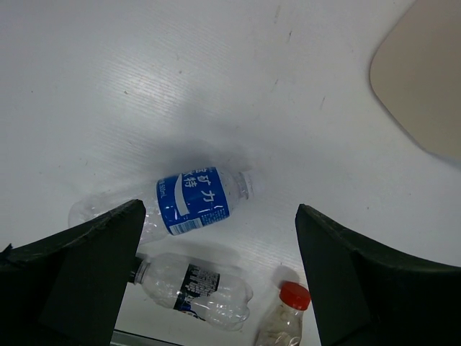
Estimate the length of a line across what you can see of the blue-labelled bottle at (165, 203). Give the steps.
Real size ≈ 5.9 cm
Edges: (160, 180), (173, 234)
Apparent size = √((173 − 160)² + (234 − 180)²) = 56 px
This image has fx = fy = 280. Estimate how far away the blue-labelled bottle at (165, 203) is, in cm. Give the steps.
Depth = focal length × real size / apparent size = 280 × 5.9 / 56 = 29.5 cm
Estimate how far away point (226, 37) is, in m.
0.309
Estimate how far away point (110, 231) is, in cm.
11.0
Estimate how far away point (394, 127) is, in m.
0.361
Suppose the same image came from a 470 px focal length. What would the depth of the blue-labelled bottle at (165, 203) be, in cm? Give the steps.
Depth = focal length × real size / apparent size = 470 × 5.9 / 56 = 49.5 cm
